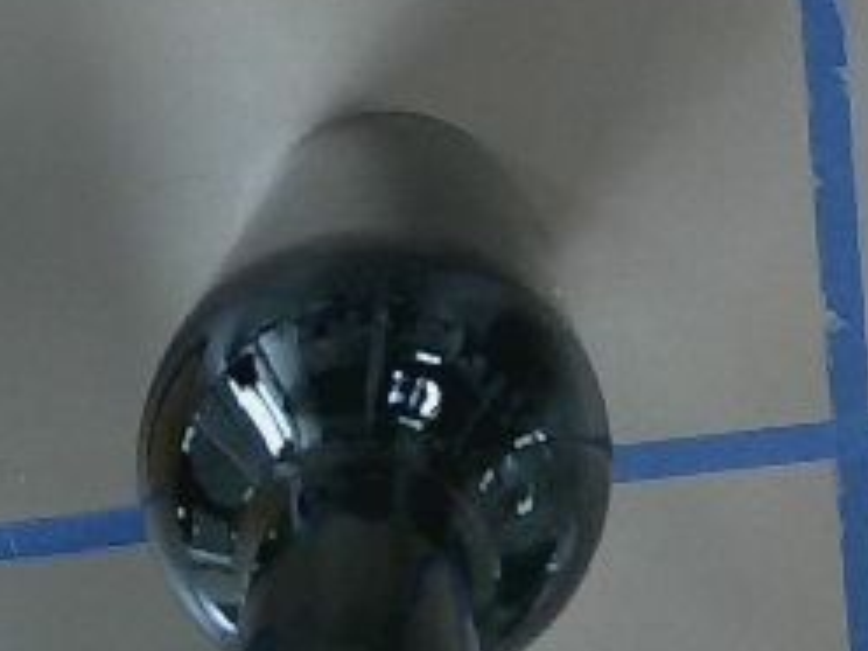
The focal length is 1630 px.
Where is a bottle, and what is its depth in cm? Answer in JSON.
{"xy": [376, 449], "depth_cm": 22.3}
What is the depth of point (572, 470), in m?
0.241
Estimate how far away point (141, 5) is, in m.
0.386
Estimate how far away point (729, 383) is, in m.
0.398
